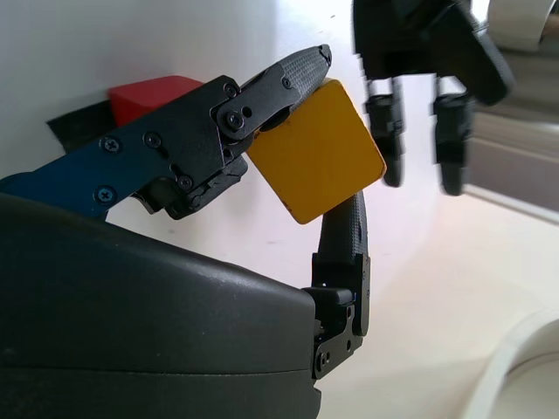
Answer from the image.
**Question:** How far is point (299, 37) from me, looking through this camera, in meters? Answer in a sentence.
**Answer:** Point (299, 37) lies at roughly 0.295 m from the camera.

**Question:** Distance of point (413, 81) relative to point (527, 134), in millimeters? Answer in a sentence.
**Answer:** From point (527, 134) to point (413, 81) it is 1600 mm.

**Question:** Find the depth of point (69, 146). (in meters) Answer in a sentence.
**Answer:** In this image, the depth of point (69, 146) is roughly 0.191 m.

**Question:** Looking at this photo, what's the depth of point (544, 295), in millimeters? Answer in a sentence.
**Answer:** The z-distance from the camera to point (544, 295) is 935 mm.

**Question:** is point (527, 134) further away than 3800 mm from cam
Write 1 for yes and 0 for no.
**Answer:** 0

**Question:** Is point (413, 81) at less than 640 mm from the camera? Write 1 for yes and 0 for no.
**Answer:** 1

